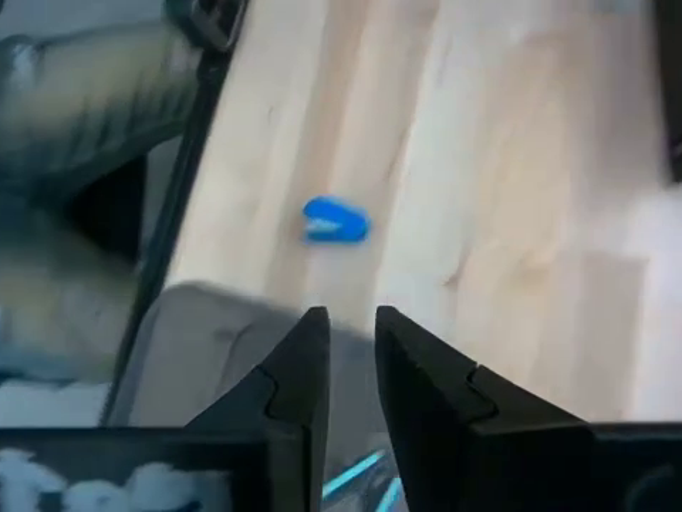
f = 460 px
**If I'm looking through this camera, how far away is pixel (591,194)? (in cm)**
Approximately 25.5 cm.

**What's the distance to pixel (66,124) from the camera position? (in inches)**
It's roughly 22.4 in from the lens.

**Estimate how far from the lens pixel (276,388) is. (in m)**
I'd say 0.067 m.

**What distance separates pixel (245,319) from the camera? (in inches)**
Roughly 11.2 in.

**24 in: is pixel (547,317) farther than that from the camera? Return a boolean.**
False

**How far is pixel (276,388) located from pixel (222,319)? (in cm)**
Best guess: 23.3 cm.

